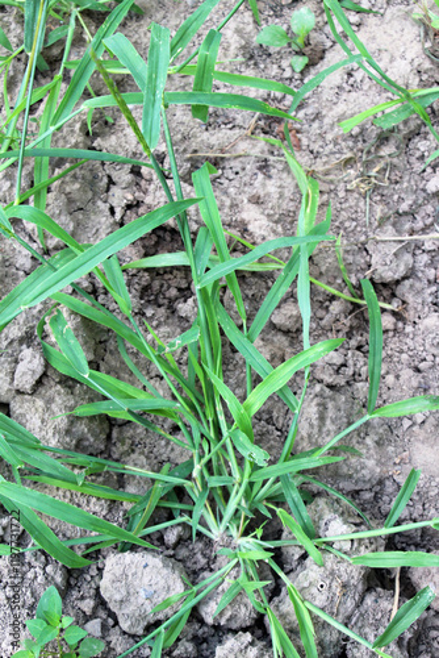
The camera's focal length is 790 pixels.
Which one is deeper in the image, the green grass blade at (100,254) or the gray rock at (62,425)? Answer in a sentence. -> The gray rock is further.
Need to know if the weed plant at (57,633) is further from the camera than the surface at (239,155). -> no
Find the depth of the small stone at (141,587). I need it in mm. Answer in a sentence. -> That's 397 millimeters.
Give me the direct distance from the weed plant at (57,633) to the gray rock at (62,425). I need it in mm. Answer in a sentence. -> I get 106 millimeters.
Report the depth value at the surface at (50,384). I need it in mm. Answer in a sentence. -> The depth is 430 millimeters.
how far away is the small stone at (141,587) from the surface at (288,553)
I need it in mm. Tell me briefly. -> About 79 millimeters apart.
